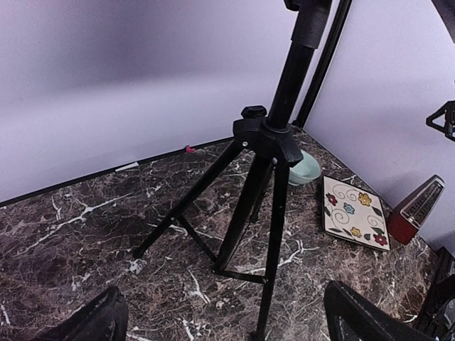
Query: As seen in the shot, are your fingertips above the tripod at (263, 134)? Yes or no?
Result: No.
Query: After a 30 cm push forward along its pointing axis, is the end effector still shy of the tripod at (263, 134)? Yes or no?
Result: No.
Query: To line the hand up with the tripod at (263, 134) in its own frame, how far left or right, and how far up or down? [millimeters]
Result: Right by 32 mm / up by 33 mm.
